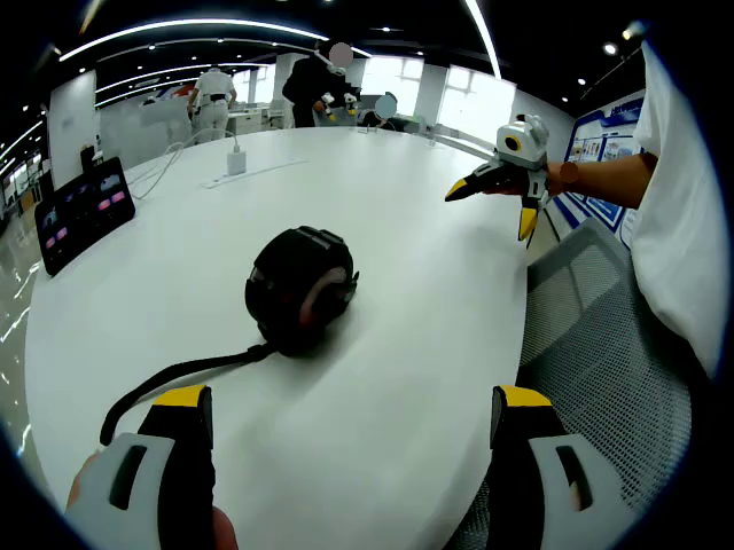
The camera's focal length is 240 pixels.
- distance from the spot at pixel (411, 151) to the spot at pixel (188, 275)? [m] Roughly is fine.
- 1.02 m
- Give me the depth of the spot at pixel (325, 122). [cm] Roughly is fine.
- 134 cm
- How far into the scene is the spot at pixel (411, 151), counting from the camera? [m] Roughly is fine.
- 0.96 m
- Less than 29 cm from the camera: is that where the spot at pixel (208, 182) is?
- no
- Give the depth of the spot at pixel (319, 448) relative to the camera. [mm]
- 126 mm
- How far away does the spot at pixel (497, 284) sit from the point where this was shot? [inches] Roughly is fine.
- 12 in
